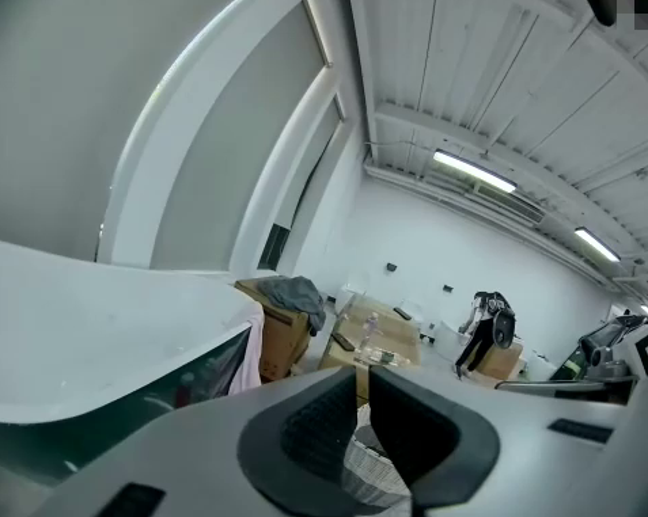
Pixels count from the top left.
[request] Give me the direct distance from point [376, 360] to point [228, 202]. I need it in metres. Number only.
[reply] 1.42
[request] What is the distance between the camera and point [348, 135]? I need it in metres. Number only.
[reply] 2.38
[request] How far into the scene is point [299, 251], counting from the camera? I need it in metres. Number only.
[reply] 2.41
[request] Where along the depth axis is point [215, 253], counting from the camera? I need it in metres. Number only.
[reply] 1.50
